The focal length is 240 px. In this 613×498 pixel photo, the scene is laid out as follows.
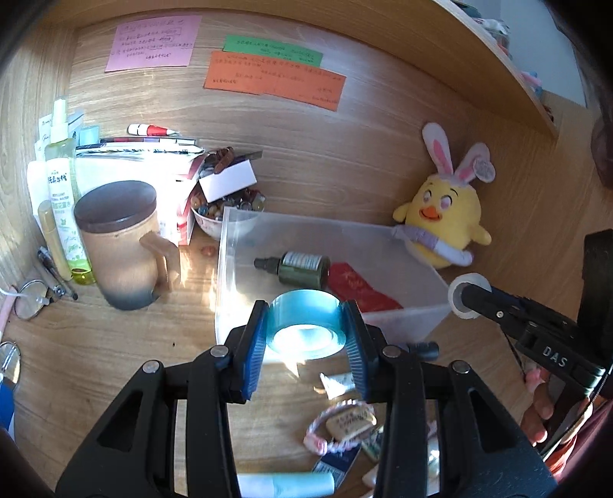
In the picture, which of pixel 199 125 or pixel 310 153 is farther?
pixel 310 153

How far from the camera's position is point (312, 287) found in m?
0.262

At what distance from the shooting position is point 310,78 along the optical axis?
28.8 centimetres

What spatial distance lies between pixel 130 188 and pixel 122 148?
0.237 feet

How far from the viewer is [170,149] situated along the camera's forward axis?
0.725 feet

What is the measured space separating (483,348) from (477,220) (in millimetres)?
223

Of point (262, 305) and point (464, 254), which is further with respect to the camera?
point (464, 254)

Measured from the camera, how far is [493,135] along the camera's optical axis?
1.080 ft

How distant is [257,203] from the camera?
32.7 cm

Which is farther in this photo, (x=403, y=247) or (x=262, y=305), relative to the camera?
(x=403, y=247)

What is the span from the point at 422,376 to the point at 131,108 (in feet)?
1.401

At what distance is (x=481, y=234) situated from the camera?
32.0 cm

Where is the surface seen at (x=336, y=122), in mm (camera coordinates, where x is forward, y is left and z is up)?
(344, -49, 205)

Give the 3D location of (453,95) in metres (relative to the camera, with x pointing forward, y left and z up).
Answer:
(0.336, -0.299, 0.313)

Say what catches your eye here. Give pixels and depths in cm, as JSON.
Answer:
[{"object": "desk", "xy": [115, 345], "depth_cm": 15.8}, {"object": "tape roll", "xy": [305, 326], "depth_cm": 9.7}, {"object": "toy chick", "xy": [446, 218], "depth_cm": 35.1}]

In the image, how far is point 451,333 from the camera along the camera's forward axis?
287mm

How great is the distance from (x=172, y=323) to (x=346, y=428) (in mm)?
192

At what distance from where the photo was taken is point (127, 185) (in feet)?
0.587
